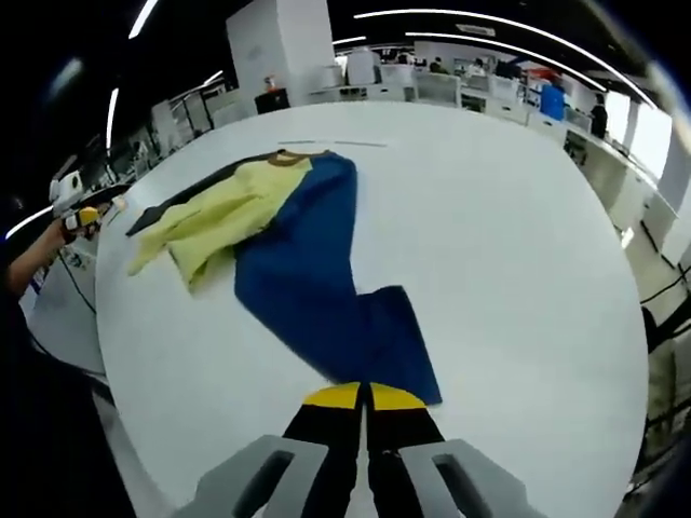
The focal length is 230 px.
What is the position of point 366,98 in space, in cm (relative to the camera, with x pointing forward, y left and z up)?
(180.7, -7.9, 182.7)

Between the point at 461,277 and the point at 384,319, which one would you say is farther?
the point at 461,277

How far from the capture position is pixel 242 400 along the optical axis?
0.433 ft

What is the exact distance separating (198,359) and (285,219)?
16.1 centimetres

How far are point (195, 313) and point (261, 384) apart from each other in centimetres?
10.9

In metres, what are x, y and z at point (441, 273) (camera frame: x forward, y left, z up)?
(0.176, -0.066, 0.004)

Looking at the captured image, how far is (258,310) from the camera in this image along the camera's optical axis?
17.4 cm

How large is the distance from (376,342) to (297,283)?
8.1 centimetres

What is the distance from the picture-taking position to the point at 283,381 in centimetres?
14.0

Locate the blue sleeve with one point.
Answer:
(324, 291)

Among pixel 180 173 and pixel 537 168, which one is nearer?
pixel 537 168

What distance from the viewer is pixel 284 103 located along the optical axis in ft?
6.515

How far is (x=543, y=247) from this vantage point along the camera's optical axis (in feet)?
0.578

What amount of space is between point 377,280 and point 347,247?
45 mm

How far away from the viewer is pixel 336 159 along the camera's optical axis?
301 mm

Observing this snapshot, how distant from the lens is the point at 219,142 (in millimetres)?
670

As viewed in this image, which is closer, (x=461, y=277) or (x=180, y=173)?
(x=461, y=277)

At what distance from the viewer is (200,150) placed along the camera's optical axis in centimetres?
70.7
